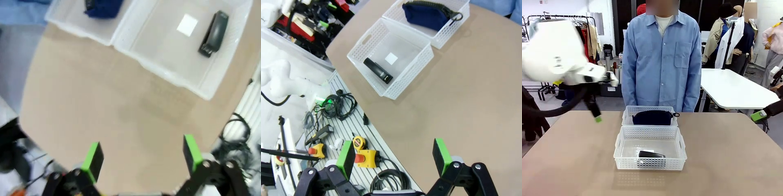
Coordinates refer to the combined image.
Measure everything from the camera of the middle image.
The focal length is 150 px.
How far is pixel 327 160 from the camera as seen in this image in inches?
29.51

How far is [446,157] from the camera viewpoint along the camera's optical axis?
101 millimetres

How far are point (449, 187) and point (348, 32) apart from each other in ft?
2.95

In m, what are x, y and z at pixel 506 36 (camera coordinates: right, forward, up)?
(0.360, 0.331, 0.202)

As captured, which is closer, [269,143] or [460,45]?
[460,45]

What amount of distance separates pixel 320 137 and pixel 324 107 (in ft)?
0.59

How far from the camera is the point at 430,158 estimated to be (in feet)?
1.19

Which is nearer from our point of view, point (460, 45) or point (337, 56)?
point (460, 45)

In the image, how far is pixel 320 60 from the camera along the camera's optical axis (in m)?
2.04

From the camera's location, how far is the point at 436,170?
34.6 cm

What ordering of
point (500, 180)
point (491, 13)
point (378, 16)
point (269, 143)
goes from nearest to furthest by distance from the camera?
point (500, 180), point (491, 13), point (378, 16), point (269, 143)

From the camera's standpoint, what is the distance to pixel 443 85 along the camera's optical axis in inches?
16.03

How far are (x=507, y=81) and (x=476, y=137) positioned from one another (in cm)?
17.4

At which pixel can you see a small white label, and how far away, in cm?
(391, 58), 54.0 cm

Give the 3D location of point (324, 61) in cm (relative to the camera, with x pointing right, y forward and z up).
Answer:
(-104.7, 211.8, 60.9)

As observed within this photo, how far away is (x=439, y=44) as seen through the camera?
0.42m

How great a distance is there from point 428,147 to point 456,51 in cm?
29.5

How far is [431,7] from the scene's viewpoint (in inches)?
15.73
